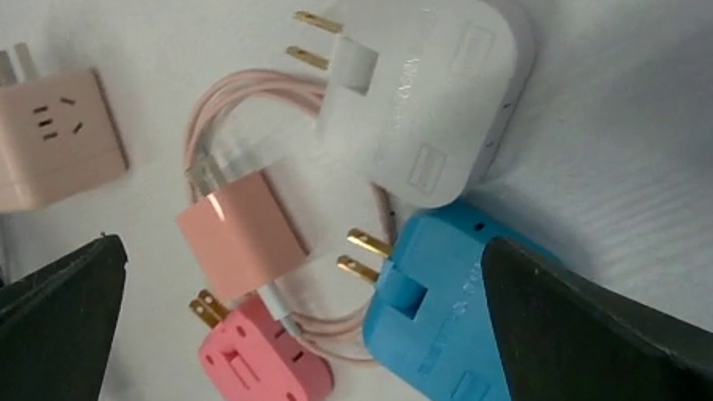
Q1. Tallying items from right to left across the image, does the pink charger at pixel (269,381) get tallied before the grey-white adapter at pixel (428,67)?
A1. no

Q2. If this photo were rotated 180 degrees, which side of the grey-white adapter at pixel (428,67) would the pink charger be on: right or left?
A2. right

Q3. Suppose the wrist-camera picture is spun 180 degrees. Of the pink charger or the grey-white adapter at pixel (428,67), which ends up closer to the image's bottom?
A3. the grey-white adapter

